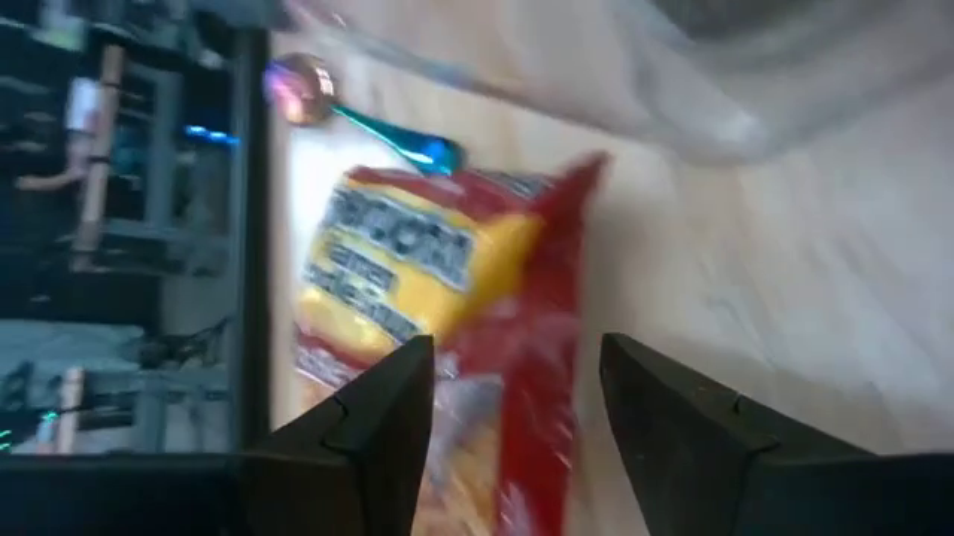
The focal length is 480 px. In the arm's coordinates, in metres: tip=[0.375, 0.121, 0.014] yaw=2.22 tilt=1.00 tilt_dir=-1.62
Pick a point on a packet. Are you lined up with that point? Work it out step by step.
Packet: pixel (446, 322)
Going straight down, the gripper lands at: (531, 357)
Offset right in the image ≈ -0.015 m
Offset up in the image ≈ 0.009 m
Image right, in the arm's axes = (cos(yaw), sin(yaw)) = (cos(2.22), sin(2.22)) = (-0.605, 0.797)
Image up, in the arm's axes = (-sin(yaw), cos(yaw)) = (-0.797, -0.605)
Move = offset right · image right + offset up · image up = -0.015 · (-0.605, 0.797) + 0.009 · (-0.797, -0.605) = (0.002, -0.017) m
Goal = tip + move = (0.375, 0.121) + (0.002, -0.017) = (0.377, 0.104) m
Length of the move = √(0.002² + (-0.017)²) = 0.017 m
Lined up (within 0.02 m)? 0.017 < 0.02, so yes
